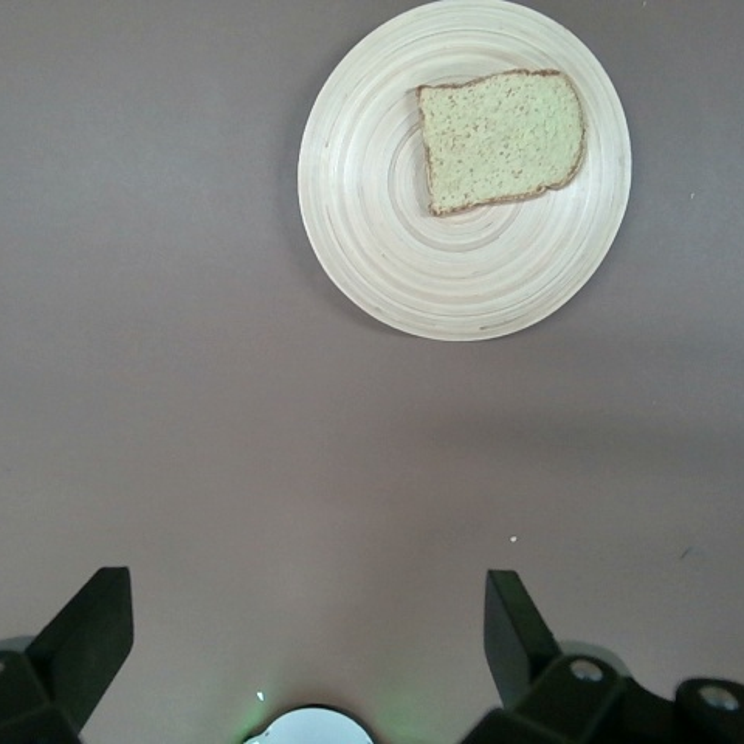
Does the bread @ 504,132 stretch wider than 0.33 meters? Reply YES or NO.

NO

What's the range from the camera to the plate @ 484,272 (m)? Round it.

0.59 meters

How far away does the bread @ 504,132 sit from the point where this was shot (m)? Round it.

0.55 meters

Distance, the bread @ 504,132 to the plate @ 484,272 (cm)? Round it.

13 centimeters

